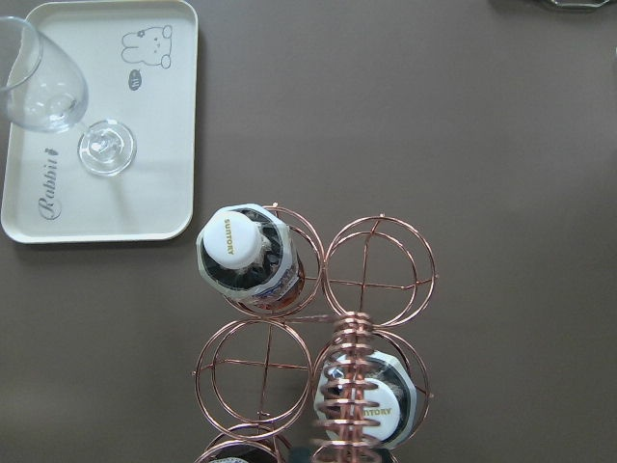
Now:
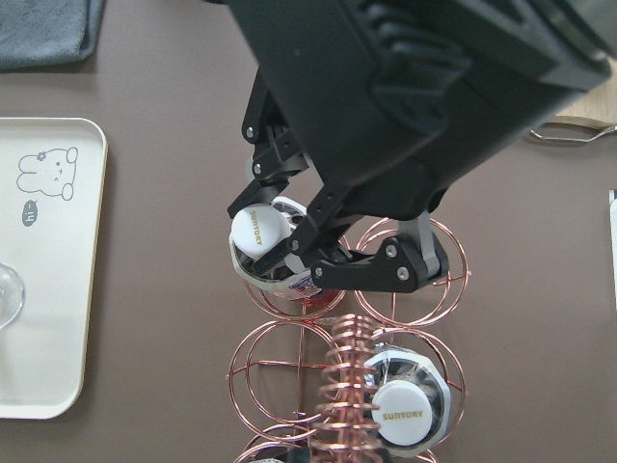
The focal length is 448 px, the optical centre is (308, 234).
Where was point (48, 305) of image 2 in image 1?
[157, 153]
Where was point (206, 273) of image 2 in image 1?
[290, 124]
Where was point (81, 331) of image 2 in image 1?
[188, 172]
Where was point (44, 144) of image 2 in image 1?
[143, 23]
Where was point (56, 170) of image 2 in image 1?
[154, 44]
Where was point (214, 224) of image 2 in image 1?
[294, 85]
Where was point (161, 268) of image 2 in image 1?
[251, 121]
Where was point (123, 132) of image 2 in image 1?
[210, 12]
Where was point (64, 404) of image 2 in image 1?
[178, 230]
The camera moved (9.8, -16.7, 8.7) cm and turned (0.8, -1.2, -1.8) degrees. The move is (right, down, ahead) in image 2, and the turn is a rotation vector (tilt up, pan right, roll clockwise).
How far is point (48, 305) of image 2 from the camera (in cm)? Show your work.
Same point in image 1: (157, 153)
Lens distortion: small
Corrected for the turn = (157, 153) rotated by (-0.8, 1.2, 1.8) degrees = (170, 155)
Parallax in y = 155 − 305 = -150 px
Pixels from centre = 155 − 234 = -79 px
Depth = (focal length × move down − pixels from centre × move ahead) ÷ parallax = (448 × (-16.7) − (-79) × 8.7) ÷ (-150) = (-7481.6 − (-687.3)) ÷ (-150) = -6794.3 ÷ (-150) = 45.3 cm
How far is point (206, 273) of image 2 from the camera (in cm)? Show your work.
Same point in image 1: (290, 124)
Lens distortion: small
Corrected for the turn = (290, 124) rotated by (-0.8, 1.2, 1.8) degrees = (303, 130)
Parallax in y = 130 − 273 = -143 px
Pixels from centre = 130 − 234 = -104 px
Depth = (focal length × move down − pixels from centre × move ahead) ÷ parallax = (448 × (-16.7) − (-104) × 8.7) ÷ (-143) = (-7481.6 − (-904.8)) ÷ (-143) = -6576.8 ÷ (-143) = 46.0 cm
